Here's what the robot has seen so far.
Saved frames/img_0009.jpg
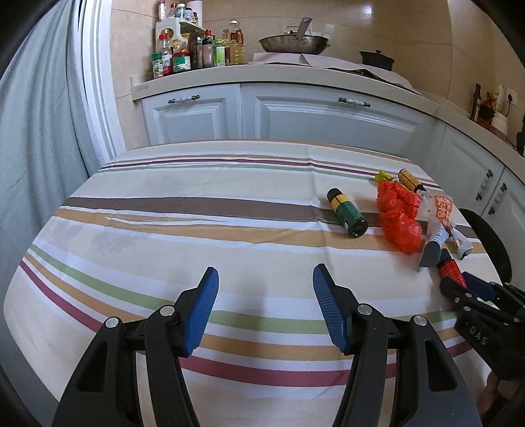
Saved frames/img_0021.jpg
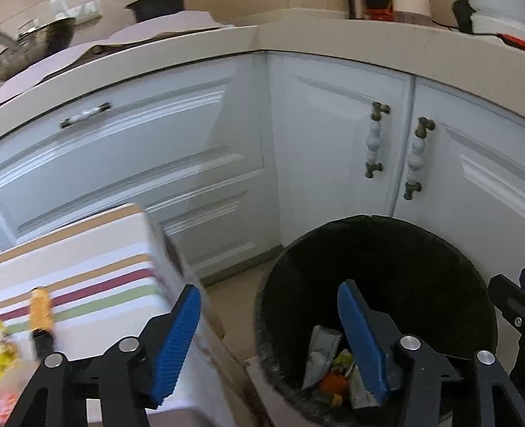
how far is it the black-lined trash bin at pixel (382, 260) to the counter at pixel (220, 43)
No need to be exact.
52 cm.
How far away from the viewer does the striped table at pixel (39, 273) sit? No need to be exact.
22 cm.
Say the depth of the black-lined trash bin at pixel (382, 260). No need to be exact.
36 cm.
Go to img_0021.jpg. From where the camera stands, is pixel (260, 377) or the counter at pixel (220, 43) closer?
Pixel (260, 377).
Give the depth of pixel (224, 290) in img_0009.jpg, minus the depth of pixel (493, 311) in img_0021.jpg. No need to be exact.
-5 cm.
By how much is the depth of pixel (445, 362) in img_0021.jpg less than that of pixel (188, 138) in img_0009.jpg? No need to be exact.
61 cm.
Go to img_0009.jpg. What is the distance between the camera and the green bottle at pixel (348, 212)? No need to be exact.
20 cm.
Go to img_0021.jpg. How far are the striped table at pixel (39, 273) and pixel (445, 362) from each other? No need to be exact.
34 cm.
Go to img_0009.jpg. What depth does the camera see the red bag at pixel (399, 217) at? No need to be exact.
18 cm.
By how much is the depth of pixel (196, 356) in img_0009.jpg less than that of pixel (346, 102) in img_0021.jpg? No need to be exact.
30 cm.
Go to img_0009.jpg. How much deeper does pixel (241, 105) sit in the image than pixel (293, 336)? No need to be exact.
48 cm.
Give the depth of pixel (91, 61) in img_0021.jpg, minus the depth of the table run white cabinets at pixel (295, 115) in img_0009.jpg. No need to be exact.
-21 cm.
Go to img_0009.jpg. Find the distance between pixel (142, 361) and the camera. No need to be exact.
10 cm.
